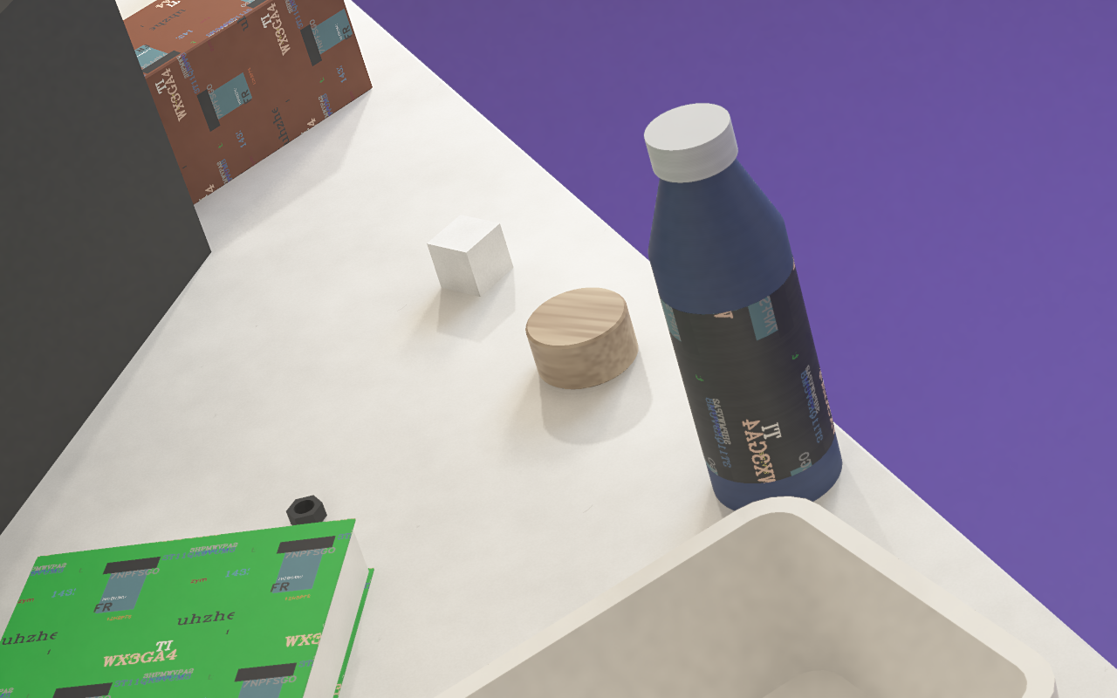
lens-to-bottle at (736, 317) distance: 94.6 cm
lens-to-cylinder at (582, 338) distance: 108.1 cm
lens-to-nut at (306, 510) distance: 106.7 cm
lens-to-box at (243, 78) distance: 129.9 cm
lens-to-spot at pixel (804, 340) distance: 96.8 cm
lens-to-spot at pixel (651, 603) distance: 86.8 cm
